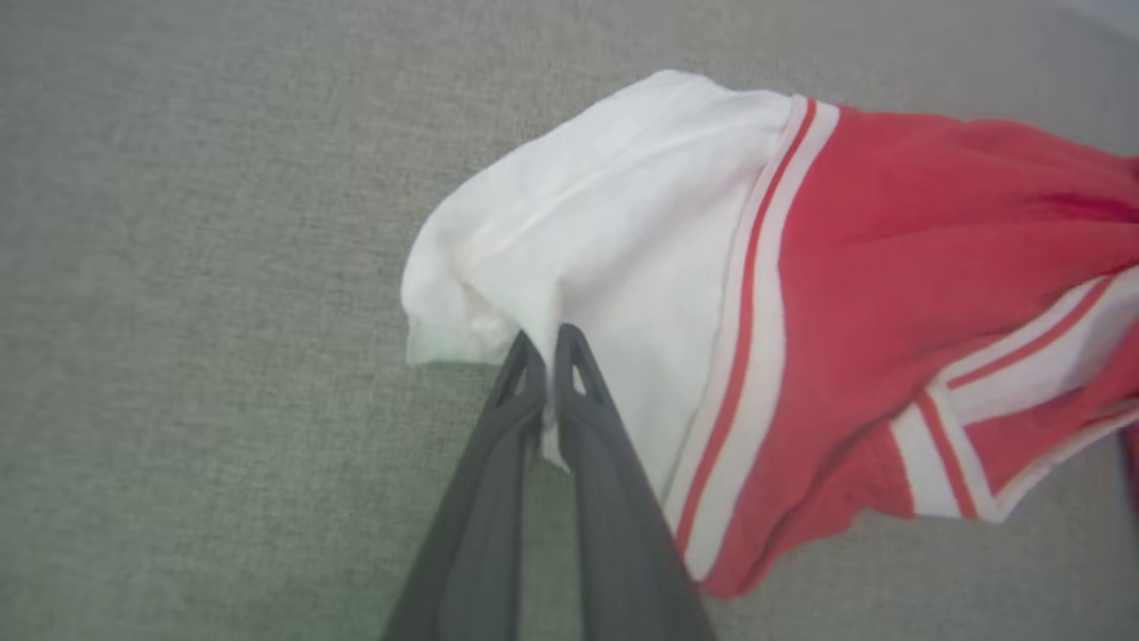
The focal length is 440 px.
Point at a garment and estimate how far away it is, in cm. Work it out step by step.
Position in the image: (840, 277)
Endpoints: (734, 595), (808, 98)
Size in the image = sqrt((808 - 734)^2 + (595 - 98)^2) = 502 px
Actual size ≈ 15.9 cm
Distance = focal length * actual size / size in the image = 440 * 15.9 / 502 = 13.9 cm
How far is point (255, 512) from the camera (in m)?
0.11
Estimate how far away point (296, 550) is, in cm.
10.6
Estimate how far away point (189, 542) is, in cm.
10.2
